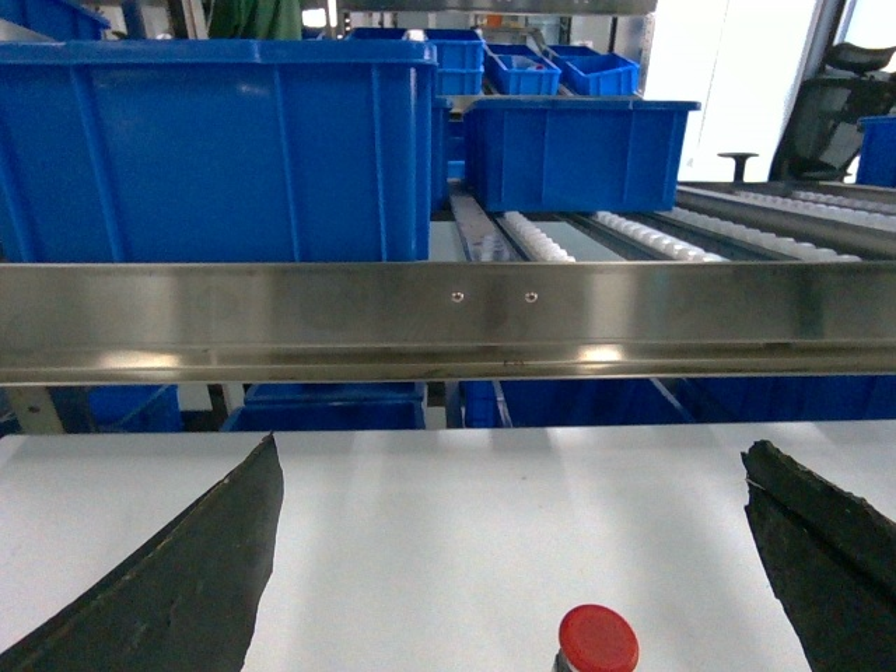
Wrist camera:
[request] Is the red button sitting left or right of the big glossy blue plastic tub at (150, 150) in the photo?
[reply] Right.
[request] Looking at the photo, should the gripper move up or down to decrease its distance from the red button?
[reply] Down.
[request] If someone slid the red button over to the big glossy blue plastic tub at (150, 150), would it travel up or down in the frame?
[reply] Up.
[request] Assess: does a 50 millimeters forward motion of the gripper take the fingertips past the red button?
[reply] No.
